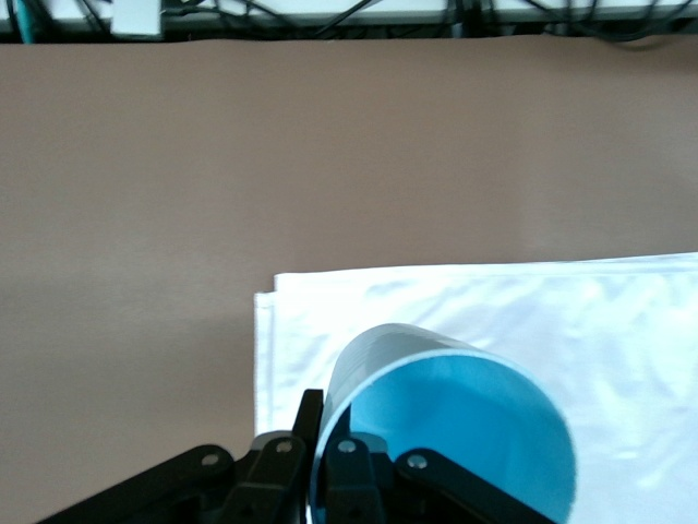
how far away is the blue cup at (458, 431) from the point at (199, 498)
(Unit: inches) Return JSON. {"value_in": 4.6}
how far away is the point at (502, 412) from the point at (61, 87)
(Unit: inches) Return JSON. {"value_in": 15.8}
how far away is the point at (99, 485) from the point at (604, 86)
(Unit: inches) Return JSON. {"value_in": 20.4}
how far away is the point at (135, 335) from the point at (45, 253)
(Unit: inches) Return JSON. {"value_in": 3.9}
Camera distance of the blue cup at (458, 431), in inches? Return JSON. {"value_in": 7.2}
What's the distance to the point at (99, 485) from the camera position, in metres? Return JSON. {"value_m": 0.331}
